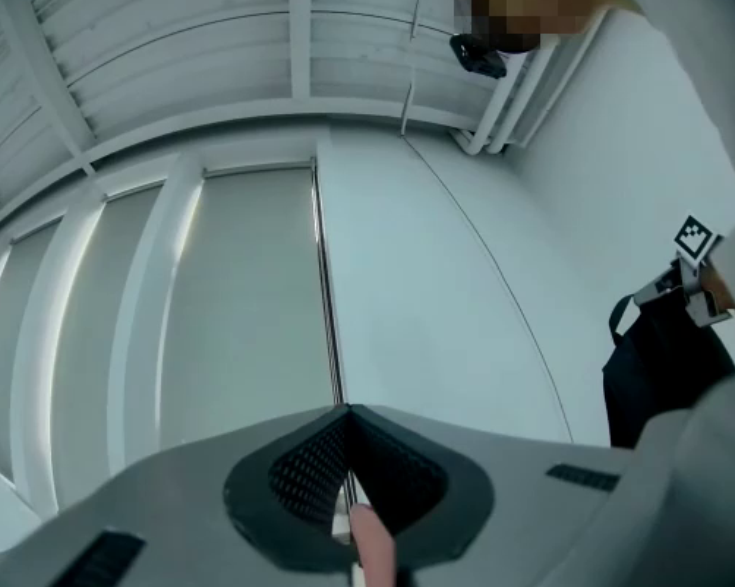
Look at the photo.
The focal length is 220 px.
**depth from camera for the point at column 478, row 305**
86.7cm

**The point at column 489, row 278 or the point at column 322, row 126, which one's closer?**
the point at column 489, row 278

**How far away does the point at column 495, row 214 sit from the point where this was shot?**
116.6cm

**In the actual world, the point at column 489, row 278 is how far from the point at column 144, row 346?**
149.9cm

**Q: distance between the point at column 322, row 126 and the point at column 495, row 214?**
127.9cm

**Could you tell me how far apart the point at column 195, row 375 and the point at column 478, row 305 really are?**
119.3cm

